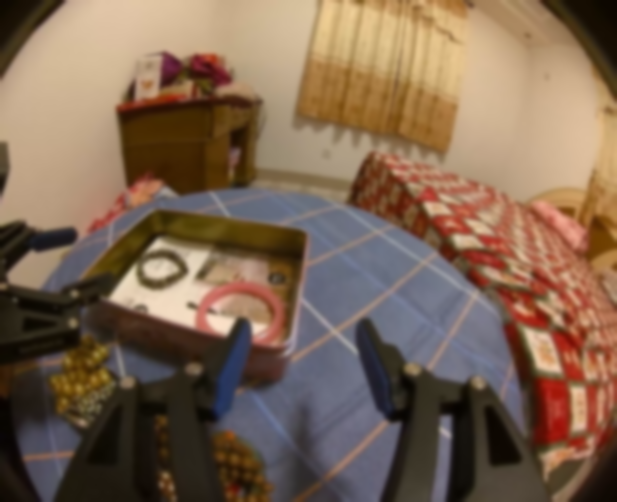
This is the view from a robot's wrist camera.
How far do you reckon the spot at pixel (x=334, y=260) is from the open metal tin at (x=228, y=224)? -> 137 mm.
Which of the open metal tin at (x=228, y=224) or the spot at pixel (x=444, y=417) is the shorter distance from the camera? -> The spot at pixel (x=444, y=417).
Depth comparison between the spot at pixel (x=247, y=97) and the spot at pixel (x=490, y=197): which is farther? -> The spot at pixel (x=247, y=97).
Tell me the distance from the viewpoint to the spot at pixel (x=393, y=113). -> 1710 mm.
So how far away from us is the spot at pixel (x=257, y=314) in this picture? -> 210 mm.
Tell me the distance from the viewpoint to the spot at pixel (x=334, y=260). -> 295 mm.
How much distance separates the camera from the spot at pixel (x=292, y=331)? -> 148 mm.
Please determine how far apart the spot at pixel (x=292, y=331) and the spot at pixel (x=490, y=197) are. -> 1543 mm.
